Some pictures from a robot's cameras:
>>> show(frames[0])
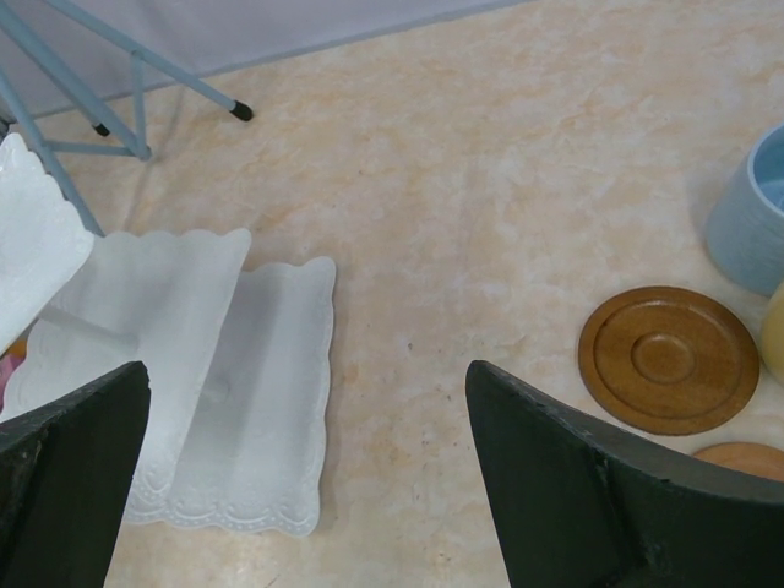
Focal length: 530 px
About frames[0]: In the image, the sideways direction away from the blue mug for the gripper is left.
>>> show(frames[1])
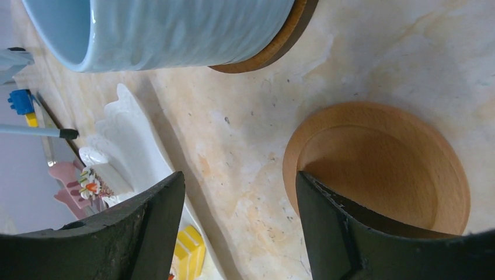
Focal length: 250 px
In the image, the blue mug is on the left.
